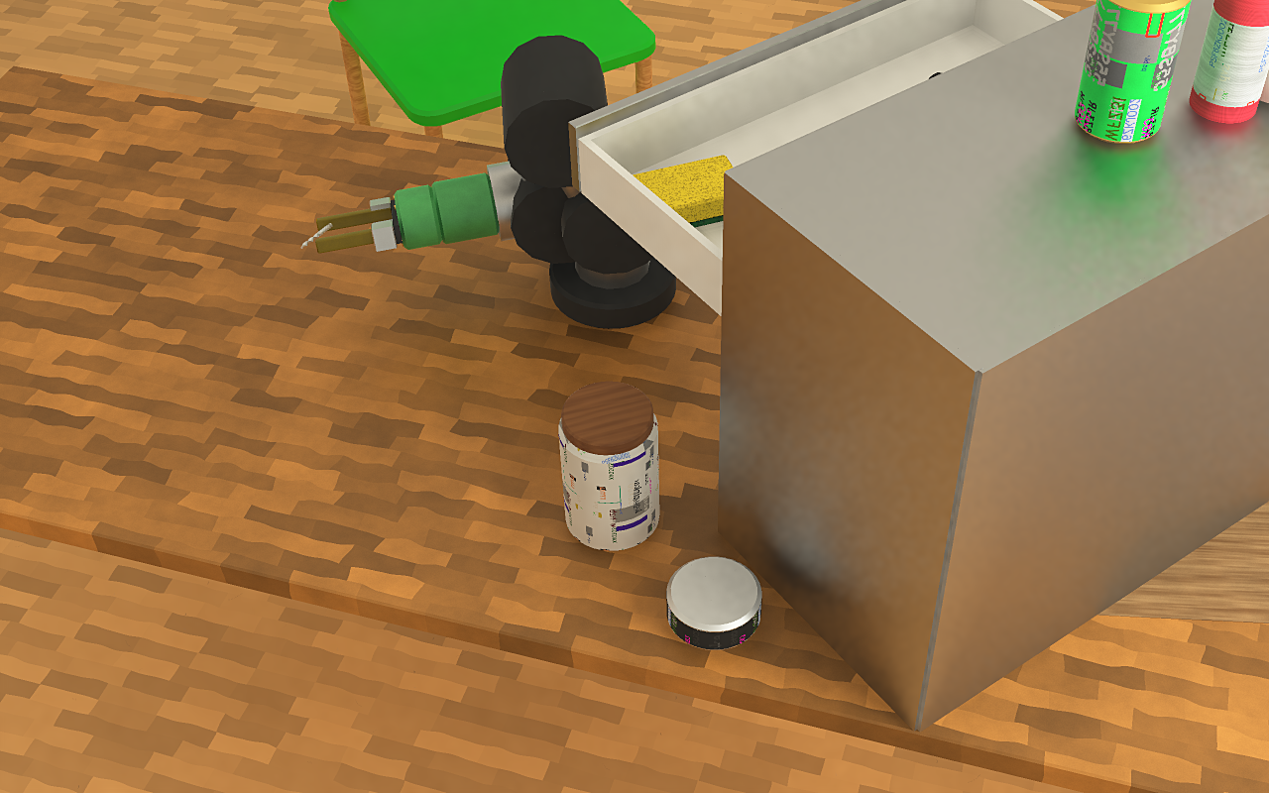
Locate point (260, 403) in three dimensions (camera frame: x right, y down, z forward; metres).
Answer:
(-0.386, 0.008, 1.666)

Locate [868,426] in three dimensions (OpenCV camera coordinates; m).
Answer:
(0.176, 0.023, 1.213)

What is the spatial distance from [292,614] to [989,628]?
1.34m

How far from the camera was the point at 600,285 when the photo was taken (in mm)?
1729

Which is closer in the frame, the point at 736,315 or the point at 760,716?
the point at 736,315

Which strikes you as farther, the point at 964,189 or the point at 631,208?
the point at 631,208

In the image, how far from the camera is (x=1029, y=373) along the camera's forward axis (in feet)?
3.63

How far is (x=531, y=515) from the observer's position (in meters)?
1.55

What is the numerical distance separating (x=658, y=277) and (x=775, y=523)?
0.42m

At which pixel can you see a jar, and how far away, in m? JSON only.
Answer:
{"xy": [610, 465], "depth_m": 1.424}

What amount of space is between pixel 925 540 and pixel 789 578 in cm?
24.4

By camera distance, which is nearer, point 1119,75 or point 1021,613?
point 1119,75

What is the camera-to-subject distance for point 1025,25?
160.9cm

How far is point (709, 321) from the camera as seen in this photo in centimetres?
174.0

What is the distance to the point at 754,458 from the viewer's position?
1.40 meters

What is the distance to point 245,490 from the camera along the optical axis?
1580 millimetres

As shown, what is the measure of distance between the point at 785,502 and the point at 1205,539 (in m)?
0.42

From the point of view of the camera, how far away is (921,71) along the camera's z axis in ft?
5.30
